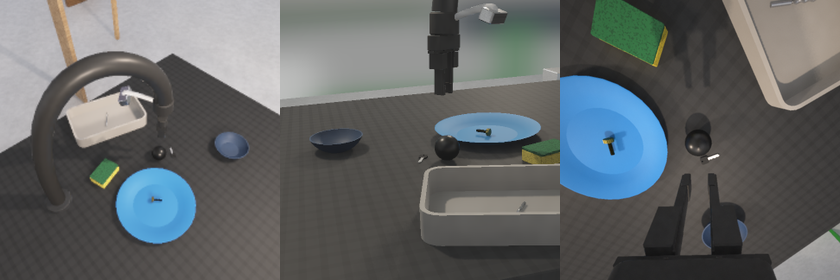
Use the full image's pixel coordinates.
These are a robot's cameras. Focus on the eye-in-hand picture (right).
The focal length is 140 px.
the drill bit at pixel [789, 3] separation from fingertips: 0.329 metres.
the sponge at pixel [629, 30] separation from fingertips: 0.252 metres.
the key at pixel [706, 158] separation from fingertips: 0.157 metres.
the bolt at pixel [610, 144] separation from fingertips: 0.230 metres.
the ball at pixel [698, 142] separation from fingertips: 0.098 metres.
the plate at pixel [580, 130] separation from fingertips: 0.288 metres.
